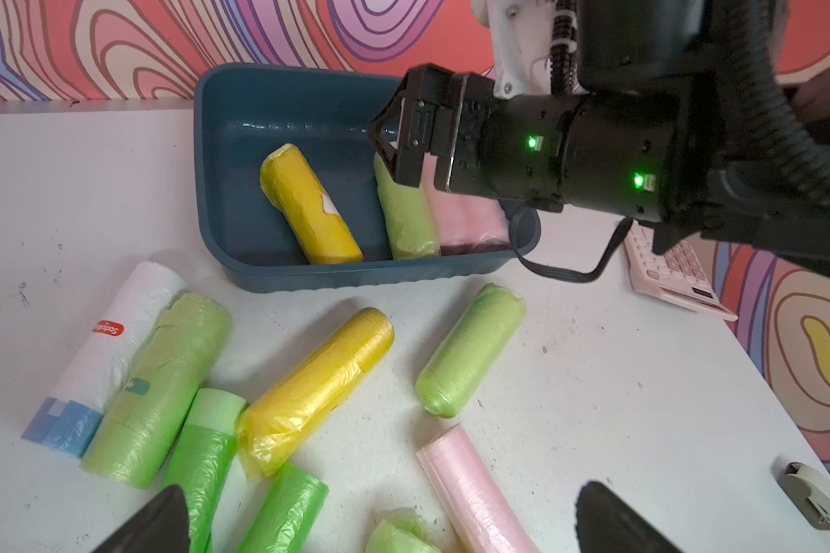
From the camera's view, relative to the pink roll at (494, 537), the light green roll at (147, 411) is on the left.
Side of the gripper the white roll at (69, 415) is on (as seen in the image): left
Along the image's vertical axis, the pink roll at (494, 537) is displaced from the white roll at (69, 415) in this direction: down.
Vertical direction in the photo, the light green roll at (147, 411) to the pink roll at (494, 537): down.
